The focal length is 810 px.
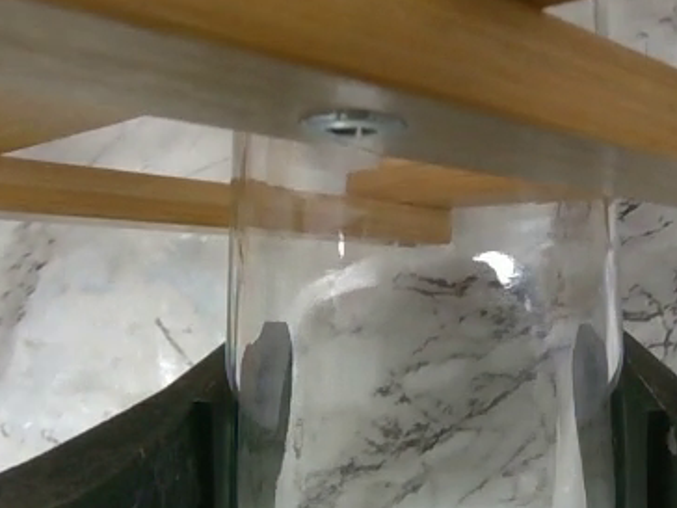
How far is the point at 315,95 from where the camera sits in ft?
0.217

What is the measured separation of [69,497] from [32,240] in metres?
0.157

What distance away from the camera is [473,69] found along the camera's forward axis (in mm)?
67

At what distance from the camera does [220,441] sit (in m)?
0.109

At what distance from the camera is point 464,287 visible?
107mm

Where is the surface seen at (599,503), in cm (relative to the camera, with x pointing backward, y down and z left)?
(-10.9, 3.5, -3.7)

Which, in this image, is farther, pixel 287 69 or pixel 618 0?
pixel 618 0

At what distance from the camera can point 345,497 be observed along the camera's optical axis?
107 millimetres

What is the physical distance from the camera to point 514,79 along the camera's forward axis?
0.070 metres

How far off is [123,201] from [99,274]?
0.237 ft

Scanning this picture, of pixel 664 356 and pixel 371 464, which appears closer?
pixel 371 464

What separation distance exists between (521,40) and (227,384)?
7.0cm

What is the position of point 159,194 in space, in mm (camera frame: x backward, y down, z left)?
(-160, -11, 33)

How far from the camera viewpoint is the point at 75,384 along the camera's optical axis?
0.221 metres

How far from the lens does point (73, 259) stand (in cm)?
22.3

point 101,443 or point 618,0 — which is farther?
point 618,0

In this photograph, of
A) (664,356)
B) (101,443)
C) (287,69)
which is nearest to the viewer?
(287,69)

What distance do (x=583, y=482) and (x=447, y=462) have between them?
0.020m

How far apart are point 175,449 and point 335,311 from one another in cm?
2.6

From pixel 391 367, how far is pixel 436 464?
1.4 centimetres

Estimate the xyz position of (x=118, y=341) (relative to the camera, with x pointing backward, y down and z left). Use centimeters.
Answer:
(-22.1, 2.3, 5.6)

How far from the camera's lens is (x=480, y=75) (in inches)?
2.67

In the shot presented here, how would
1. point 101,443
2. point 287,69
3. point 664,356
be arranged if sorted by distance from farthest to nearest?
point 664,356 → point 101,443 → point 287,69
